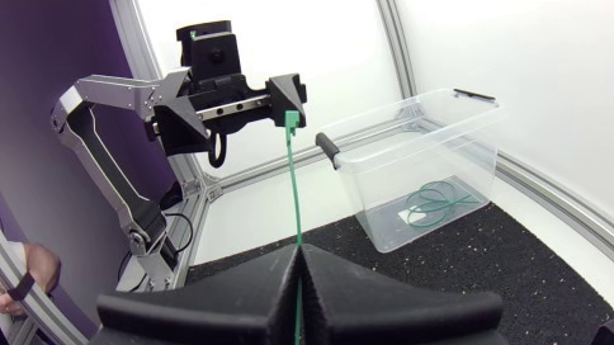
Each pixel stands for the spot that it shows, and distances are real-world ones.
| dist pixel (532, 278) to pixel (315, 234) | 38.3 centimetres. |
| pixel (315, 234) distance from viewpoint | 53.3 centimetres. |
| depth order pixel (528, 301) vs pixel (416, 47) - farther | Pixel (416, 47). |
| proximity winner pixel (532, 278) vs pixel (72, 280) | Pixel (532, 278). |
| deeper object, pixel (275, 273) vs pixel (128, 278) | Pixel (128, 278). |
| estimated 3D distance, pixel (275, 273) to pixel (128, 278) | 69.8 centimetres. |
